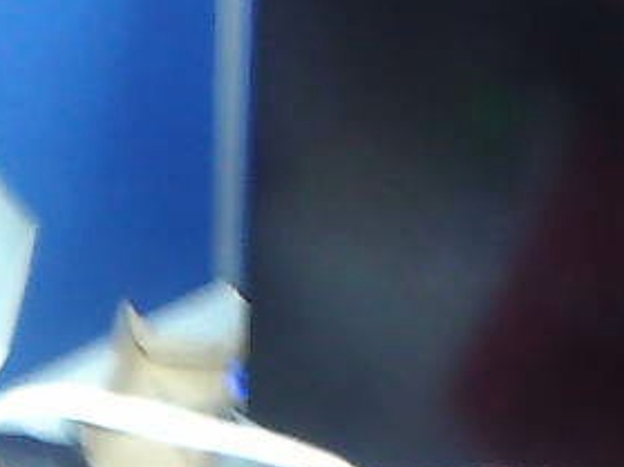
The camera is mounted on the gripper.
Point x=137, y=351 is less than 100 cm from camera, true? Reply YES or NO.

YES.

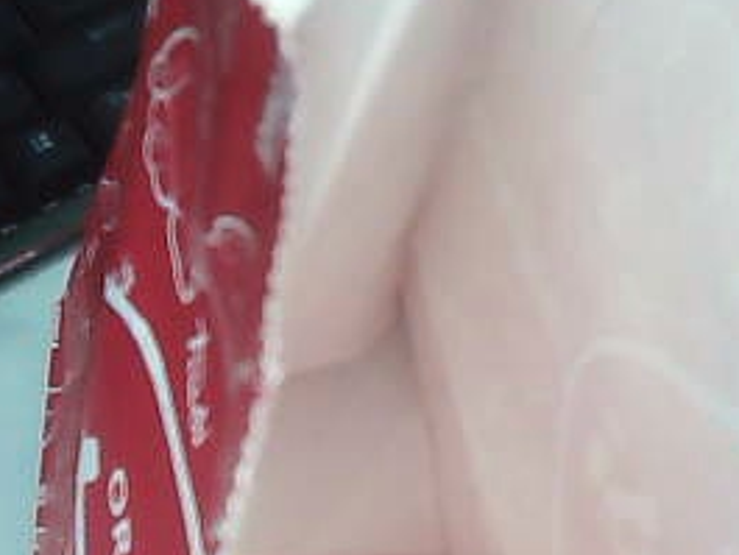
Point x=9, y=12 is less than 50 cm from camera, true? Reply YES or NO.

YES.

